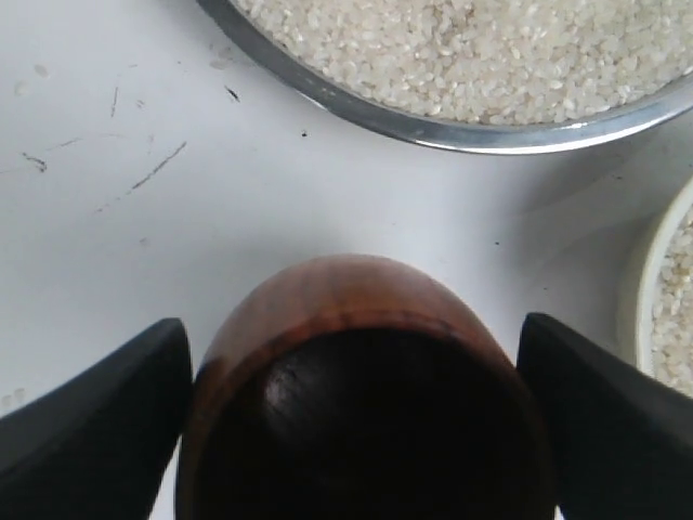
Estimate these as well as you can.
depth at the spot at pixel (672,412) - 0.077 meters.
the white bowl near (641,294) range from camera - 0.142 meters.
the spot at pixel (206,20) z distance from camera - 0.186 meters.
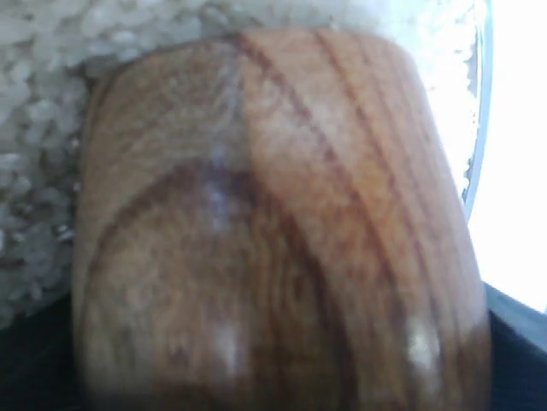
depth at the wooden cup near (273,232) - 0.063 meters.
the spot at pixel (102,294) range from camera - 0.067 meters.
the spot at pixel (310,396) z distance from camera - 0.061 meters.
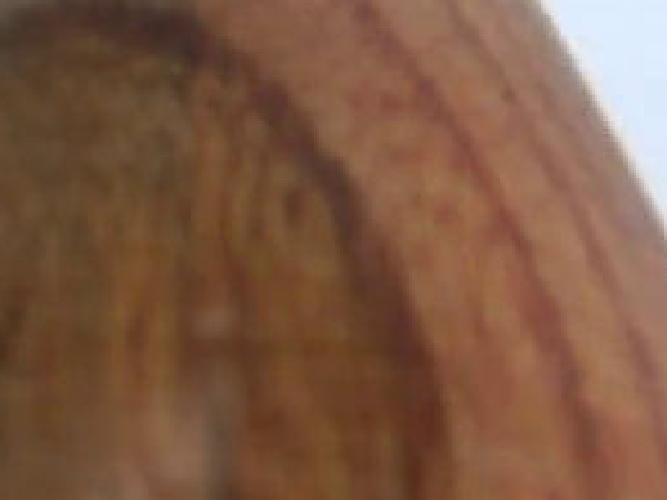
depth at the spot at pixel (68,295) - 0.066 meters.
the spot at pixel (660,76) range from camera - 0.380 meters.
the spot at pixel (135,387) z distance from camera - 0.064 meters.
